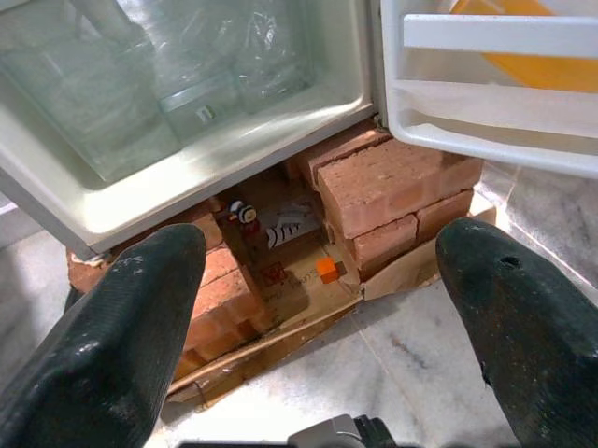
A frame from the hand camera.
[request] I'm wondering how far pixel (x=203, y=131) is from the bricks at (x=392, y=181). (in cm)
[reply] Roughly 27.8 centimeters
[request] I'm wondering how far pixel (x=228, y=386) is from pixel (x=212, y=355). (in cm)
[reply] Roughly 5.5 centimeters
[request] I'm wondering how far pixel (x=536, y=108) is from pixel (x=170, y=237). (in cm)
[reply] Roughly 34.0 centimeters
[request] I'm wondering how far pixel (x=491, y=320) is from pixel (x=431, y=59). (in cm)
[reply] Roughly 31.4 centimeters
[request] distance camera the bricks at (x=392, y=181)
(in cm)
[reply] Roughly 50.3 centimeters
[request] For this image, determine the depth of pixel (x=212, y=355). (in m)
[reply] Roughly 0.580 meters
